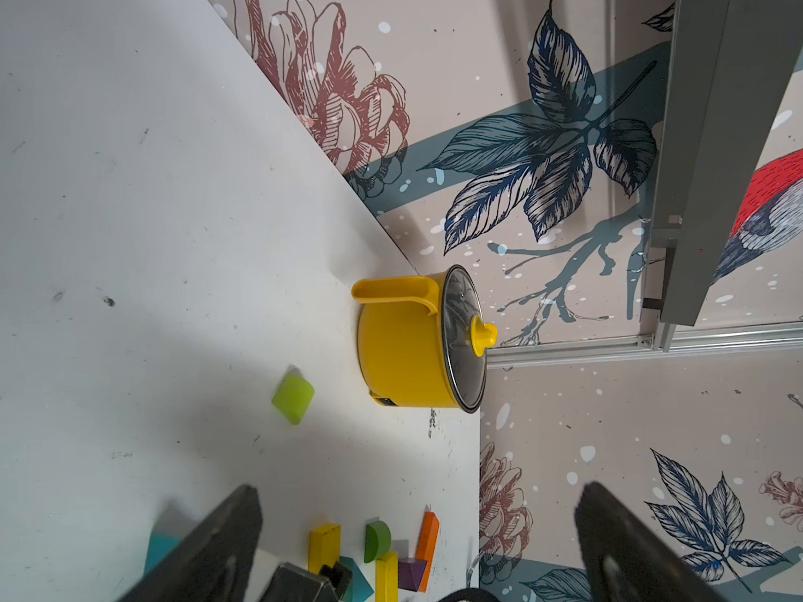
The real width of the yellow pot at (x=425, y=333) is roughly 17 centimetres.
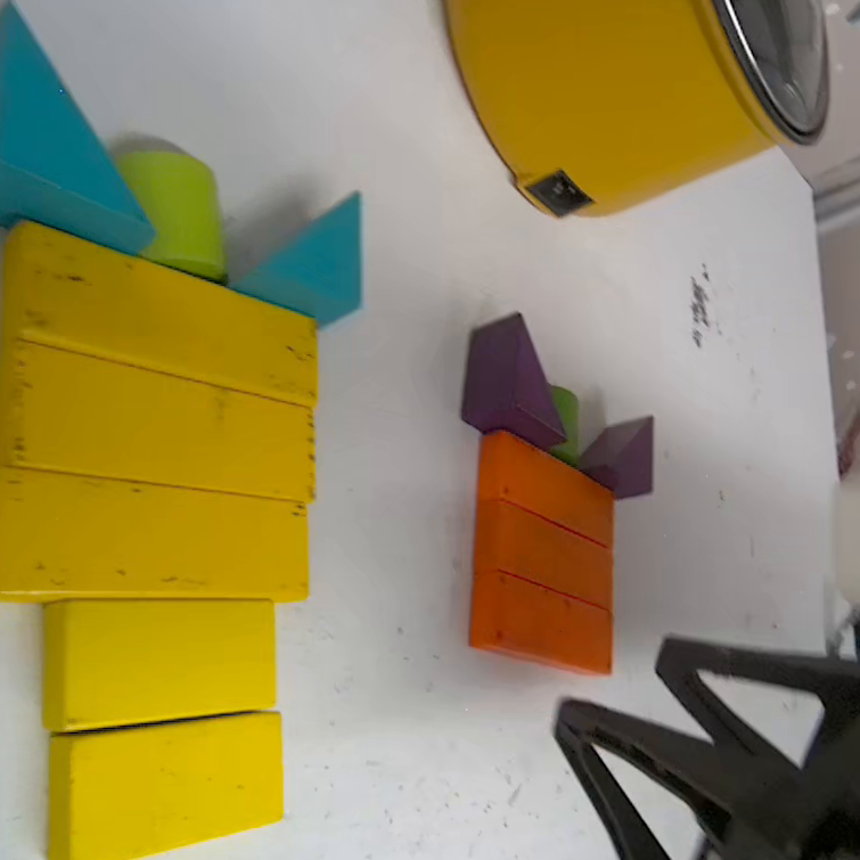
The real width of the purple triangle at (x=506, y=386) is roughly 4 centimetres.
